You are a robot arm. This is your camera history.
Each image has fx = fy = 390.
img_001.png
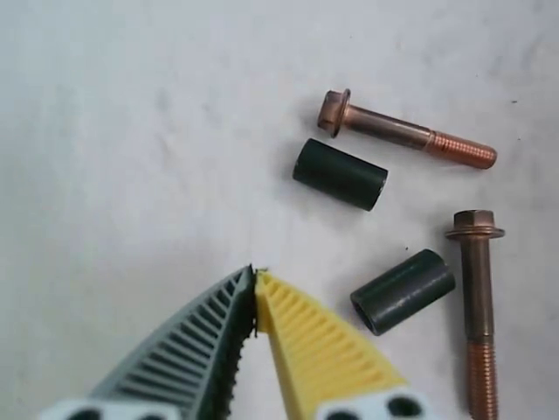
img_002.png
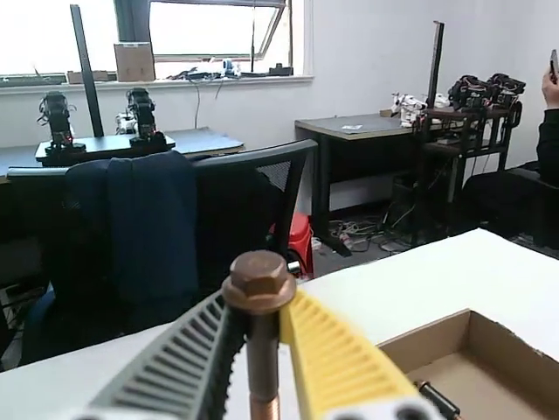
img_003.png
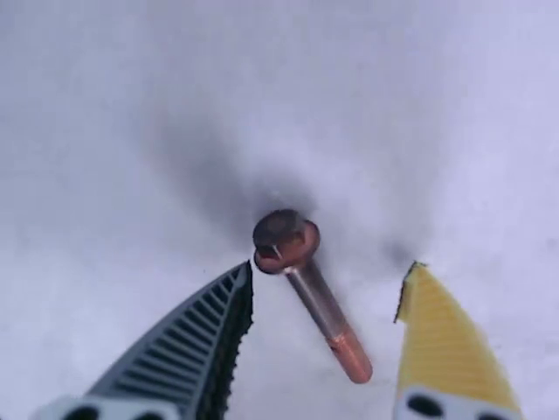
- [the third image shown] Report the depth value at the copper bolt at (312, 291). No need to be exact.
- 12 centimetres
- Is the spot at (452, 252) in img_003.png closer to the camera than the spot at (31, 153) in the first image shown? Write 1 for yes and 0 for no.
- 1
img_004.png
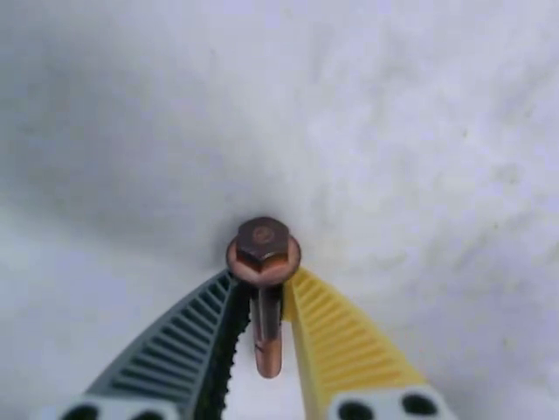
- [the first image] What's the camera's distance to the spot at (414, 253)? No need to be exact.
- 16 centimetres
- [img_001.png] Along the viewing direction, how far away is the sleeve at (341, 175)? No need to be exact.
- 15 centimetres
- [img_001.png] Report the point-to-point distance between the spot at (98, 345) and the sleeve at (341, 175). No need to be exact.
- 11 centimetres
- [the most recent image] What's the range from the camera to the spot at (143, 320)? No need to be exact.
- 14 centimetres
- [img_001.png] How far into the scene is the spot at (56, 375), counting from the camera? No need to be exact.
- 15 centimetres
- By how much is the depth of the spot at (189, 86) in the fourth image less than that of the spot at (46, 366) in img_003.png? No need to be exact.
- 8 centimetres
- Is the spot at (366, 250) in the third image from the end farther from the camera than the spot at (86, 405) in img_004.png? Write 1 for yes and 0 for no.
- 1
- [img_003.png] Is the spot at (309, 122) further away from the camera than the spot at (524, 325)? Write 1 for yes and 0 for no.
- 0
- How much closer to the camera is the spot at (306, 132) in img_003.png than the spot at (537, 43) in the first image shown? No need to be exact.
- 7 centimetres
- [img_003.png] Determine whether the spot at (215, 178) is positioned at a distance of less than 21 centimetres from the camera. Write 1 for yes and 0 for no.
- 1
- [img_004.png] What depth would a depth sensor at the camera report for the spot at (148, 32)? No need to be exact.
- 9 centimetres
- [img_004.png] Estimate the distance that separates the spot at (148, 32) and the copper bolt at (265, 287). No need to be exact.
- 7 centimetres
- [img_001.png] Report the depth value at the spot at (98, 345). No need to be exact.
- 15 centimetres
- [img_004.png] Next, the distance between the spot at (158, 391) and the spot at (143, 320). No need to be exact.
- 7 centimetres
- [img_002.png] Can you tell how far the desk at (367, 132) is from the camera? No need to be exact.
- 189 centimetres
